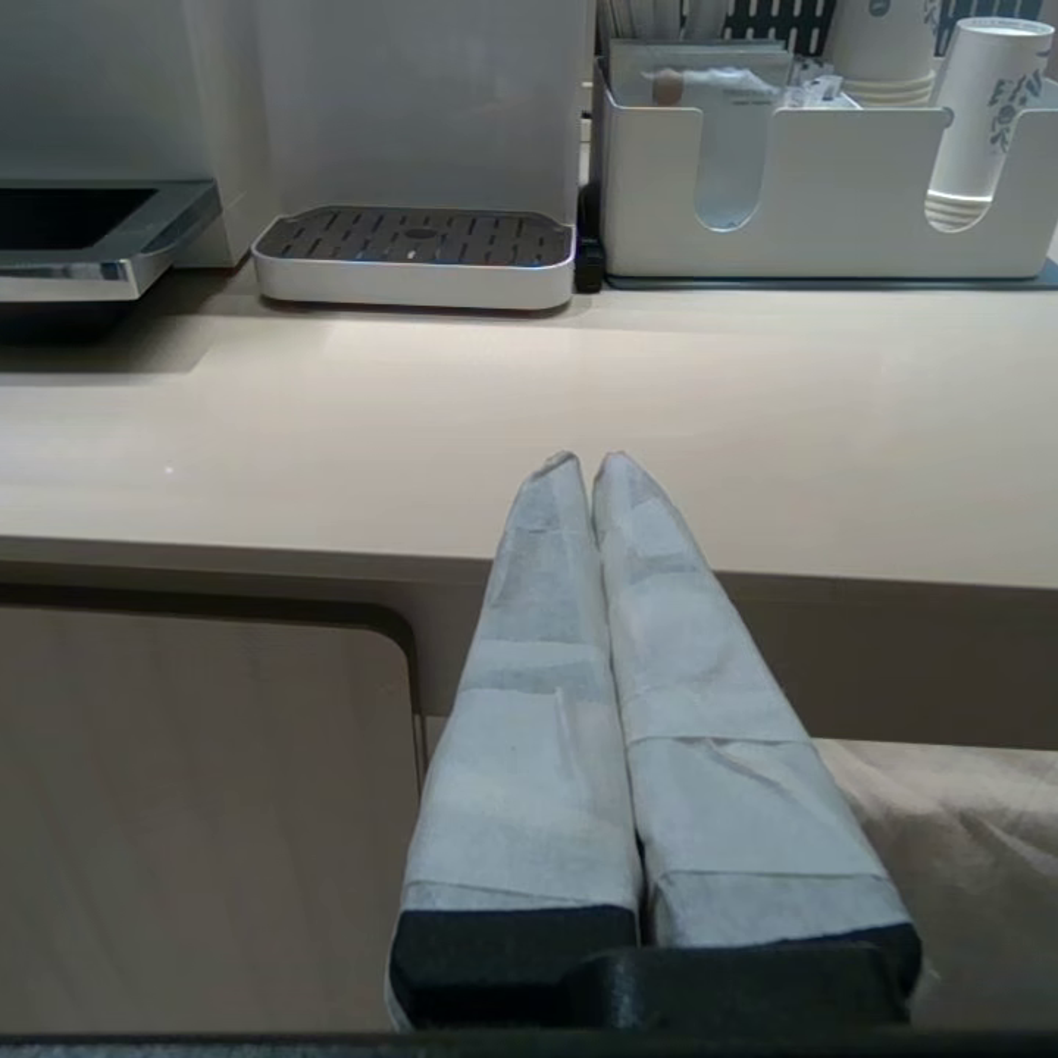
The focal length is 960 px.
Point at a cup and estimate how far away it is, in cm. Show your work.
Location: (992, 75)
Edge pixels: (935, 103), (1015, 121)
Span in pixels = sqrt((1015 - 935)^2 + (121 - 103)^2) = 82 px
Actual span ≈ 4.5 cm
Depth = focal length * actual span / span in pixels = 960 * 4.5 / 82 = 52.7 cm
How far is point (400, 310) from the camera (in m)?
0.549
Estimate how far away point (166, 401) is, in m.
0.467
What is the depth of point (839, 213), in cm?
55.6
